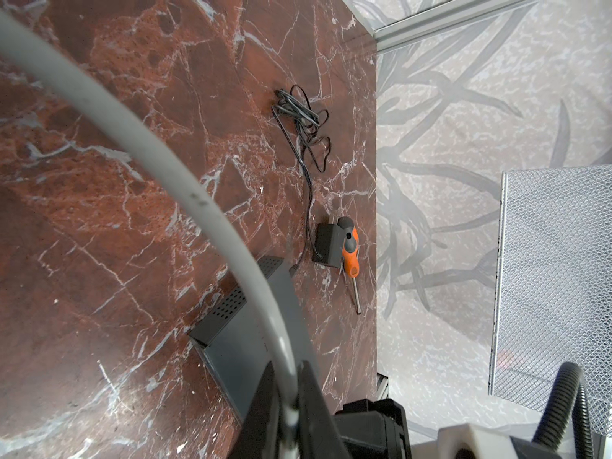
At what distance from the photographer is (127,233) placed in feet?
0.493

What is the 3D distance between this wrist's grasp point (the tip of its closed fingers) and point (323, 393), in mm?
338

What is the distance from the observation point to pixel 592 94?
426 millimetres

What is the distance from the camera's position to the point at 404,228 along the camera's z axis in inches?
23.35

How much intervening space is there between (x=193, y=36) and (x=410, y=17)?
1.604 feet

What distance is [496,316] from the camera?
428 millimetres

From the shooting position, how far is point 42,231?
0.387 feet

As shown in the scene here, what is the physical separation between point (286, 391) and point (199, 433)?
189 millimetres

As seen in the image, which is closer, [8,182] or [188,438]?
[8,182]

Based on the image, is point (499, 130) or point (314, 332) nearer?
point (314, 332)

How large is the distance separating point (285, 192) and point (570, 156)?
1.593ft

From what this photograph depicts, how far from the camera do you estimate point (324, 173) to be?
351 millimetres

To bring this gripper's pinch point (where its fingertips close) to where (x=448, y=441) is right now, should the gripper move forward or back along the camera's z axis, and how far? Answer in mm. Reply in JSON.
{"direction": "forward", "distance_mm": 43}

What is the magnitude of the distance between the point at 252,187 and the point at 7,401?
0.191m

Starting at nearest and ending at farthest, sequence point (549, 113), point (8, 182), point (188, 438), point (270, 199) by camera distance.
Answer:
1. point (8, 182)
2. point (188, 438)
3. point (270, 199)
4. point (549, 113)

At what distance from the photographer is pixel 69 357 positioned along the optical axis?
0.423 ft

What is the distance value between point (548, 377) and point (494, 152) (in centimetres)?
37.5

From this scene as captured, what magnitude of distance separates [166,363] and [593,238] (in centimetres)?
60.5

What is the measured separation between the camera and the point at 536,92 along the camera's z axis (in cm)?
45.5

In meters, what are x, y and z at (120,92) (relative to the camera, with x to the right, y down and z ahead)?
(-0.109, -0.075, 0.143)

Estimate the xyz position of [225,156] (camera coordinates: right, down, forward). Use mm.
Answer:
(-68, -57, 210)

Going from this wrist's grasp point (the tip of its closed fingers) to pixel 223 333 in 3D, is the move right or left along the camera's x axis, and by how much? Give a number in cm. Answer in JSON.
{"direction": "left", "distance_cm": 5.3}

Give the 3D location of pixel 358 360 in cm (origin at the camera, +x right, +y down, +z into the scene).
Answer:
(9.8, 23.2, 49.8)

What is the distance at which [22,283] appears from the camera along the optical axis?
0.369 feet

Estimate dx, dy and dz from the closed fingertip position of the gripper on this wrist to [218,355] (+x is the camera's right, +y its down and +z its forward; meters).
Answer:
(-0.056, 0.034, 0.088)

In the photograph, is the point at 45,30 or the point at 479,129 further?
the point at 479,129

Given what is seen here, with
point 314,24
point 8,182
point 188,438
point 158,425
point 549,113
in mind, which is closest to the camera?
point 8,182
